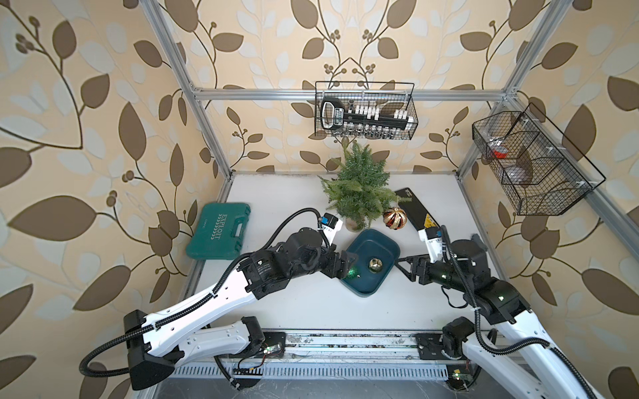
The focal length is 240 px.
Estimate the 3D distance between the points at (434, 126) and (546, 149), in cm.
41.4
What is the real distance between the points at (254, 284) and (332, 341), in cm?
44.9
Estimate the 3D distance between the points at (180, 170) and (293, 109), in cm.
49.4
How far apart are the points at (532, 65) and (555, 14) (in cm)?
14.3
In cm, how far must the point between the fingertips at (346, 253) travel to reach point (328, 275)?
10.8
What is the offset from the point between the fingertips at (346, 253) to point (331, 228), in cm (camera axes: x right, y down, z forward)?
-4.3, -7.9, -8.6
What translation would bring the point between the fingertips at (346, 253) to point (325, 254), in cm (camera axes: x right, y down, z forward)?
-5.7, -2.2, -11.4
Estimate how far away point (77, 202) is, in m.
0.545
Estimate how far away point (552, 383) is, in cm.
43.3
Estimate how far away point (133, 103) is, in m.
0.686
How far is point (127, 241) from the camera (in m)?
0.676
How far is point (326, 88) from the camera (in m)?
0.931
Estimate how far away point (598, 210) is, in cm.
59.8
